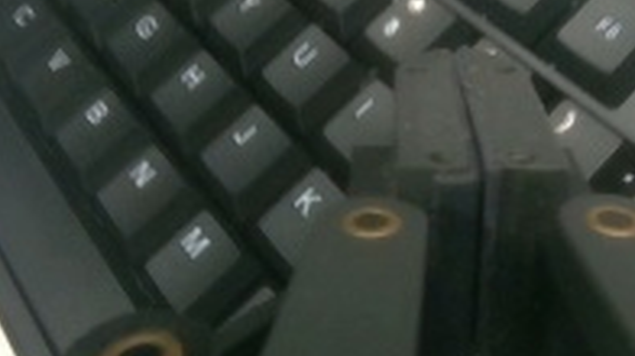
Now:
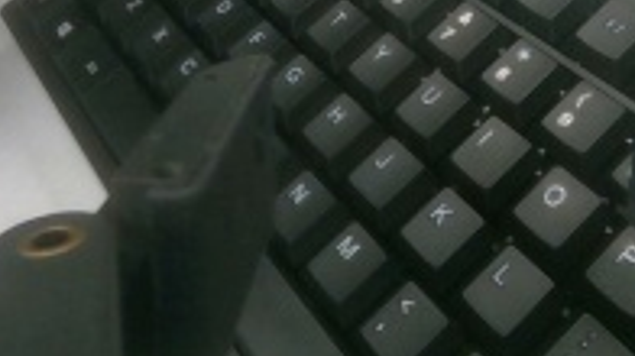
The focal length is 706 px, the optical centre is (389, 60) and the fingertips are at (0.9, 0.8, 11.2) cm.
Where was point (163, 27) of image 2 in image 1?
out of view
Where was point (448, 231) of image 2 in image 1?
[314, 224]
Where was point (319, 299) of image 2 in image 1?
[155, 307]
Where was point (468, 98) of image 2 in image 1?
[348, 59]
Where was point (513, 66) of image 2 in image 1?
[404, 18]
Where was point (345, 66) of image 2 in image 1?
[206, 17]
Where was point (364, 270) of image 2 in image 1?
[213, 272]
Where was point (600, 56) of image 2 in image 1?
[506, 8]
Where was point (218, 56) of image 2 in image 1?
[62, 3]
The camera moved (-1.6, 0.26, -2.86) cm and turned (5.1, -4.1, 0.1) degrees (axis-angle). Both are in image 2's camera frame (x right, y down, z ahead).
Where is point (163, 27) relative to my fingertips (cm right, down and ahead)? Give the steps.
Match in image 1: out of view, so can't triangulate
Estimated depth: about 20.5 cm
Right of the camera = (x - centre x) * depth / focal length = (163 - 389) * 20.5 / 706 = -6.6 cm
Down from the camera = (y - centre y) * depth / focal length = (27 - 60) * 20.5 / 706 = -1.0 cm
From the fingertips = (right, down, depth) - fingertips = (-6.6, -1.0, 20.5) - (0.9, 0.8, 11.2) = (-7.5, -1.8, 9.3) cm
Between the fingers? no
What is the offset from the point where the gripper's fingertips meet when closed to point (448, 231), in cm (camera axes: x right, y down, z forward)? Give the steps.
Match in image 1: (314, 224)
Lens distortion: small
With the camera's turn undone = (314, 224) rotated by (-5.1, 4.1, -0.1) degrees = (364, 291)
Disparity in x = 364 - 448 = -84 px
Pixels from centre = 364 - 389 = -25 px
Depth = (focal length * move right - pixels from centre * move ahead) / disparity = (706 * (-1.6) - (-25) * (-2.86)) / (-84) = (-1129.6 - 71.5) / (-84) = -1201.1 / (-84) = 14.3 cm
Right of the camera = (x - centre x) * depth / focal length = (448 - 389) * 14.3 / 706 = 1.2 cm
Down from the camera = (y - centre y) * depth / focal length = (231 - 60) * 14.3 / 706 = 3.5 cm
From the fingertips = (right, down, depth) - fingertips = (1.2, 3.5, 14.3) - (0.9, 0.8, 11.2) = (0.3, 2.7, 3.1) cm
Between the fingers? no
